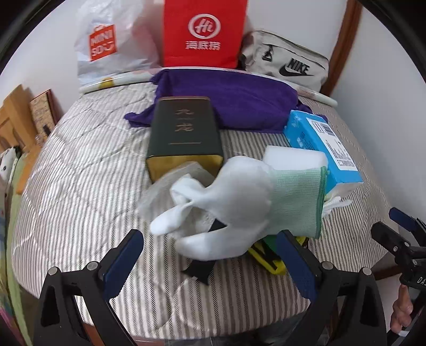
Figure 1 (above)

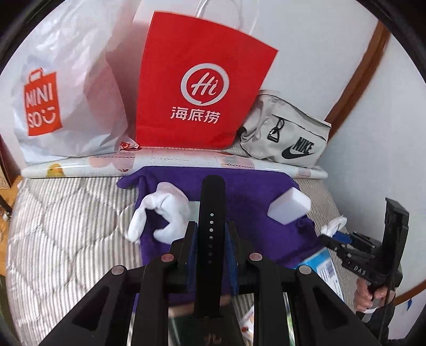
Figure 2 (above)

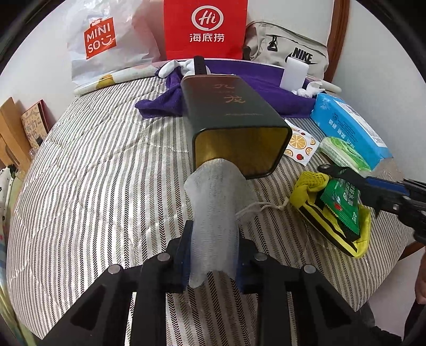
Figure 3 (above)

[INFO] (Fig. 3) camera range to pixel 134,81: 31.0 cm
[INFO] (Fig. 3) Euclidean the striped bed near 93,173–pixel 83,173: 1.7 cm
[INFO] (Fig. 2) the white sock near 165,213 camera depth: 20.7 cm
